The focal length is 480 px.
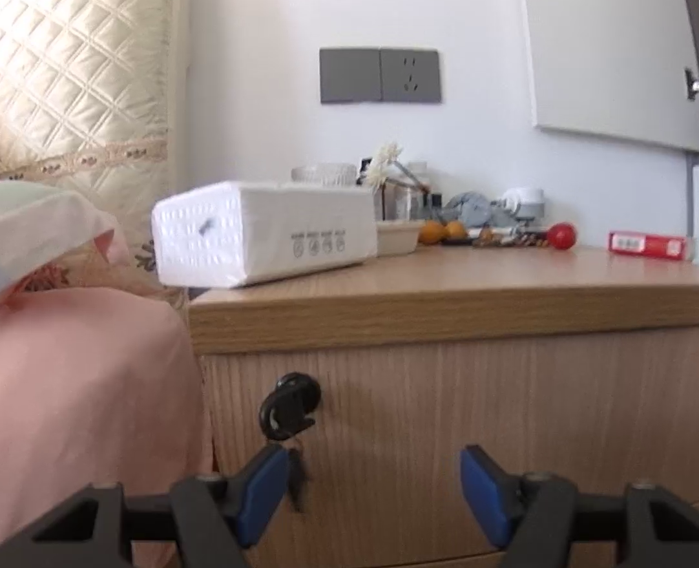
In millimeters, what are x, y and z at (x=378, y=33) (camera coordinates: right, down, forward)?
(37, -363, 622)

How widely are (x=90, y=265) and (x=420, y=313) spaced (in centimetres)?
43.9

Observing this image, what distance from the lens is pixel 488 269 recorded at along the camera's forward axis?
29.6cm

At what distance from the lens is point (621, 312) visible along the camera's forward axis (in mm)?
223

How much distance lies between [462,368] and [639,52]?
2.352 feet

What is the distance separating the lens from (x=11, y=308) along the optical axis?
29.4cm

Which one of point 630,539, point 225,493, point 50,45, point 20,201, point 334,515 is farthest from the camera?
point 50,45

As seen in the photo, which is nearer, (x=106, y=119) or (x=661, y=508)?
(x=661, y=508)

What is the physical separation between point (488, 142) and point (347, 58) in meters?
0.234

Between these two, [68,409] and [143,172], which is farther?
[143,172]

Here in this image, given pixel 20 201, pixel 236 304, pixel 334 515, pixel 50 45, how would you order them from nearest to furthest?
1. pixel 236 304
2. pixel 334 515
3. pixel 20 201
4. pixel 50 45

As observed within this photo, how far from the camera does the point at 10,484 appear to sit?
0.164m

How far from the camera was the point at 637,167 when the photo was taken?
2.200 ft

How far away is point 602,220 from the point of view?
0.681 m

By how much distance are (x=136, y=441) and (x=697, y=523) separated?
0.330 metres

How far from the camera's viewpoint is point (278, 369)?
0.222 meters

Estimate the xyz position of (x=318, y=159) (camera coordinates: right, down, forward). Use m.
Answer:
(-0.044, -0.172, 0.644)

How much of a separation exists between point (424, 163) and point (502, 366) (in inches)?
17.28

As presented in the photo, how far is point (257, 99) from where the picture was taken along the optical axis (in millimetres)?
625

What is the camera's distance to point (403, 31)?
0.624 meters

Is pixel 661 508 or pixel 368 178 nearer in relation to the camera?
pixel 661 508

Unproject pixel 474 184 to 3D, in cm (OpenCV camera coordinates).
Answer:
(17.7, -14.6, 66.2)

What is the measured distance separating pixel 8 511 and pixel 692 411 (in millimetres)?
382
